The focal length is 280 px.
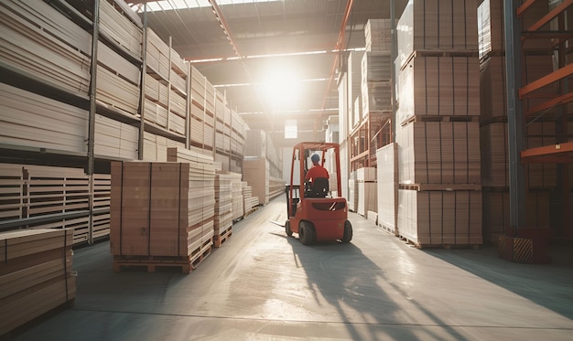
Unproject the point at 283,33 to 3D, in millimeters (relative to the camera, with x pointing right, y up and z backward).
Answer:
(-165, 7062, -14172)

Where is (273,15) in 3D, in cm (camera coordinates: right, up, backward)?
(-62, 727, -1295)

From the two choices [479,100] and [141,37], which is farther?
[141,37]

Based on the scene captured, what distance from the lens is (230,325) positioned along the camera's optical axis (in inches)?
98.4

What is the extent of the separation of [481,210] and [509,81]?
2.51m

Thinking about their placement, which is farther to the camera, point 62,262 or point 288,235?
point 288,235

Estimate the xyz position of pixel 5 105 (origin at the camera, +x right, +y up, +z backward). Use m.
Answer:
(-4.14, 0.96, -4.07)

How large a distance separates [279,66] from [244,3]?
16.7 feet

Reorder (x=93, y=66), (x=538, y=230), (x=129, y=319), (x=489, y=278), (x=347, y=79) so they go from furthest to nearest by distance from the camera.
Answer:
1. (x=347, y=79)
2. (x=93, y=66)
3. (x=538, y=230)
4. (x=489, y=278)
5. (x=129, y=319)

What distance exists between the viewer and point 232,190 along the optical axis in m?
8.57

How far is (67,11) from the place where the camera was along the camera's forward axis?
203 inches

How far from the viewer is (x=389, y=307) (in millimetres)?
2867

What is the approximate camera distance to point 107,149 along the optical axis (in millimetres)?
6047

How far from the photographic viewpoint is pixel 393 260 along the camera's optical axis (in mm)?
4695

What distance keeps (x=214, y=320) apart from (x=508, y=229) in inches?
202

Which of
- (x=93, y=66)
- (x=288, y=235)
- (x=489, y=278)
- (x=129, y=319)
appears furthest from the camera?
(x=288, y=235)

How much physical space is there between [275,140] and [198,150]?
26473 mm

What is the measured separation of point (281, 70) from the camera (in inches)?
696

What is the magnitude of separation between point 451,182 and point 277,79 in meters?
15.2

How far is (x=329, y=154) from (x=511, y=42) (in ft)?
62.2

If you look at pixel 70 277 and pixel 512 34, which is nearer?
pixel 70 277

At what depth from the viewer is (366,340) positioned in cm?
226

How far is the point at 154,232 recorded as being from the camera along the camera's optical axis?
3.97 m
